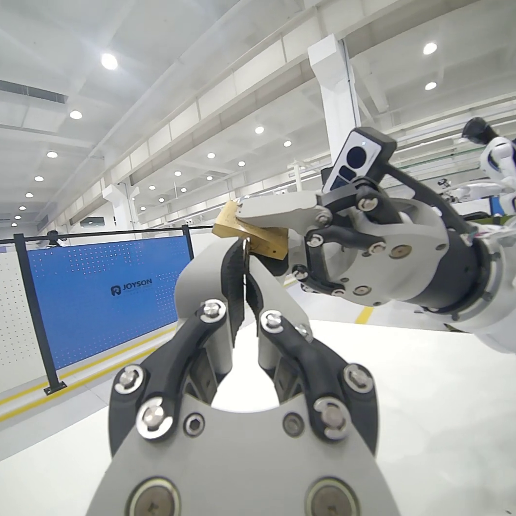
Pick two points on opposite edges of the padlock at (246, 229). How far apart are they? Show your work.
True size: about 4.6 cm
Opposite edges: (218, 215), (287, 249)
Size in pixels = sqrt((287 - 218)^2 + (249 - 215)^2) = 77 px
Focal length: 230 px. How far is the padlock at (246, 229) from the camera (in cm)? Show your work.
Depth = focal length * true size / size in pixels = 230 * 4.6 / 77 = 13.7 cm
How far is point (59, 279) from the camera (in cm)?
174.4
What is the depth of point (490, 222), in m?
1.236
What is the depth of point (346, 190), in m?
0.125
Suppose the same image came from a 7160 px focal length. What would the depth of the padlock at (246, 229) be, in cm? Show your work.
Depth = focal length * true size / size in pixels = 7160 * 4.6 / 77 = 427.7 cm
